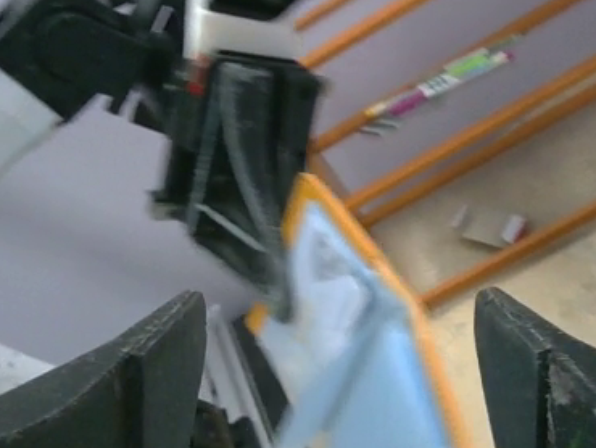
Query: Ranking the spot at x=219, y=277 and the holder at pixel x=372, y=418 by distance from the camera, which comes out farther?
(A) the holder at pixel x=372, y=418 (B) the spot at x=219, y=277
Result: B
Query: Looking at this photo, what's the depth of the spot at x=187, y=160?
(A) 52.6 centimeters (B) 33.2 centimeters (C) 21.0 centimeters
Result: B
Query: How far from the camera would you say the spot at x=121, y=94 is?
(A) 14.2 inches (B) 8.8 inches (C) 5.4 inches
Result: A
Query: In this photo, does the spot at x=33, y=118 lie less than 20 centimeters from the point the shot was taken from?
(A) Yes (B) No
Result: B
